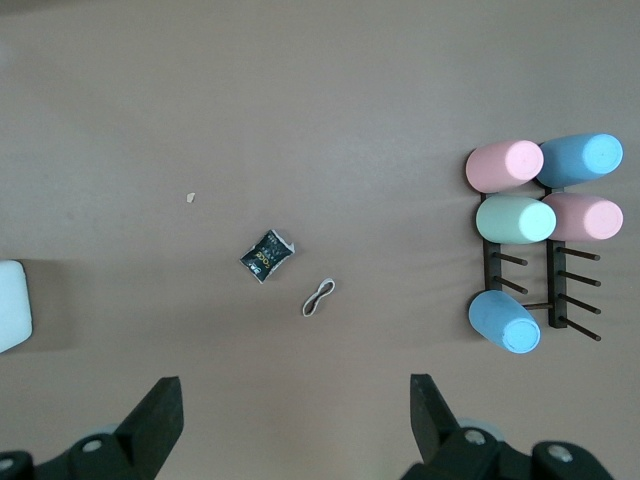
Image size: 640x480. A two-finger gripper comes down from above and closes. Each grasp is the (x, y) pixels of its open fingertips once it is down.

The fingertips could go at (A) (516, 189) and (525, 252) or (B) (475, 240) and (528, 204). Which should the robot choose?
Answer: A

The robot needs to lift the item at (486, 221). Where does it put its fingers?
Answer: [[516, 189], [528, 252]]

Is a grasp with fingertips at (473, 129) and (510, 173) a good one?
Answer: No

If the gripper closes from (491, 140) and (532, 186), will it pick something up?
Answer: Yes

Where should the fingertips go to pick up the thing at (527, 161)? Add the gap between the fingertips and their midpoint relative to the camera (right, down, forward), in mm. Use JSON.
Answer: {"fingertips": [[503, 134], [510, 194]], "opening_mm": 83, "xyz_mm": [254, -106, 530]}

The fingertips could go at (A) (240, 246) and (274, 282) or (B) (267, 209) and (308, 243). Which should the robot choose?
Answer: A

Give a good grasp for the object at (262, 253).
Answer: [[253, 239], [283, 269]]

